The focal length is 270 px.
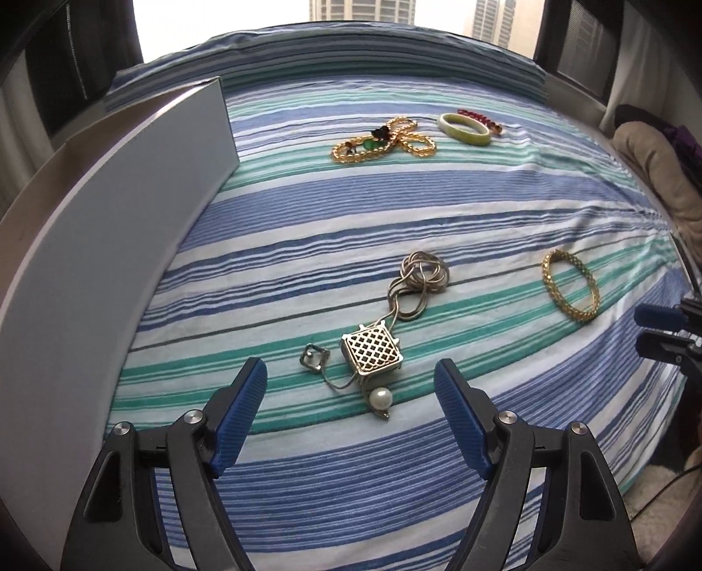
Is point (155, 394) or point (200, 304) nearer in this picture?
point (155, 394)

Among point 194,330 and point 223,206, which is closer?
point 194,330

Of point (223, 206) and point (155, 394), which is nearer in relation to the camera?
point (155, 394)

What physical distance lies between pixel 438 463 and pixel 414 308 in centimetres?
8.9

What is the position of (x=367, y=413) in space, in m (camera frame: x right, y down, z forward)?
(0.009, 0.061, 0.124)

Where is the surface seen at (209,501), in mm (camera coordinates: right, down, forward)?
(-32, 48, 41)

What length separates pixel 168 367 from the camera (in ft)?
0.428

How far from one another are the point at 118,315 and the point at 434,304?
0.199m

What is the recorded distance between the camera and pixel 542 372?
131 millimetres

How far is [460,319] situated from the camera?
0.498ft

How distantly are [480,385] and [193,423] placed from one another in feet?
0.450

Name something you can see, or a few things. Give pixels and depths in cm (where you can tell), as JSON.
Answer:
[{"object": "striped cloth", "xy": [306, 210], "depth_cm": 19.9}, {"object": "silver pendant necklace", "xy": [373, 355]}, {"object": "grey box", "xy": [131, 210], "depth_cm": 12.1}]

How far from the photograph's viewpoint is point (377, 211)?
0.199m

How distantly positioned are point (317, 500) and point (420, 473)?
0.051m

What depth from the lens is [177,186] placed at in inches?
6.30

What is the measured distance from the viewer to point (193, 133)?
156mm

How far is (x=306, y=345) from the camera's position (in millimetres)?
140

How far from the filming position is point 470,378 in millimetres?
133
